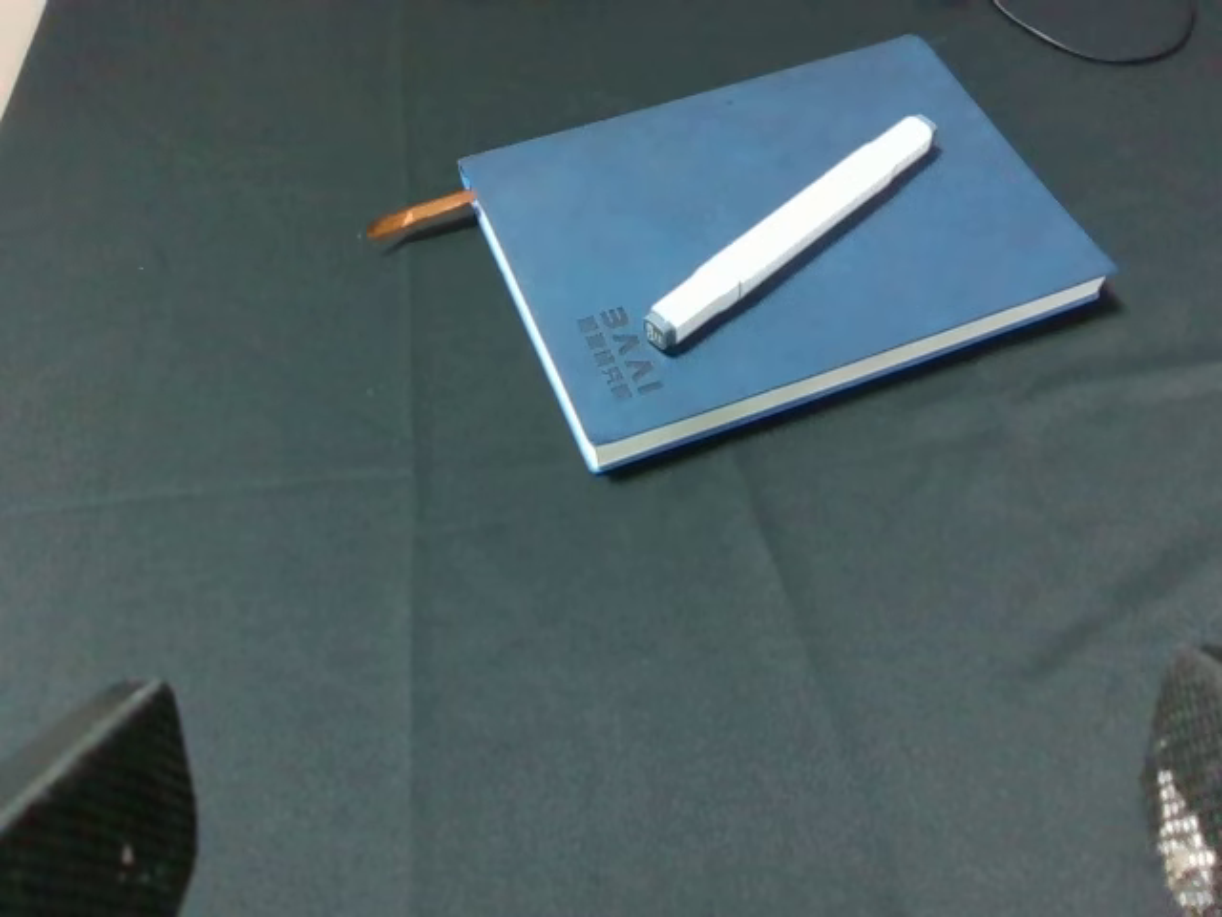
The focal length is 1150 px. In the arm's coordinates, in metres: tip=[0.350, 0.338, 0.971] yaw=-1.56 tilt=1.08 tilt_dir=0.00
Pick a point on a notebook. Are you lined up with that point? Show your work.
Notebook: at (955, 251)
Going straight down, the gripper lands: below the picture
Offset right in the picture ≈ 0.125 m
Offset up in the picture ≈ 0.278 m
Picture right, in the arm's axes = (cos(yaw), sin(yaw)) = (cos(-1.56), sin(-1.56)) = (0.011, -1.000)
Picture up, in the arm's axes = (-sin(yaw), cos(yaw)) = (1.000, 0.011)
Move = offset right × picture right + offset up × picture up = 0.125 × (0.011, -1.000) + 0.278 × (1.000, 0.011) = (0.279, -0.122) m
New position = tip + move = (0.350, 0.338) + (0.279, -0.122) = (0.629, 0.216) m
Length of the move = √(0.279² + (-0.122)²) = 0.305 m
Lined up (within 0.02 m)? 0.305 ≥ 0.02, so no
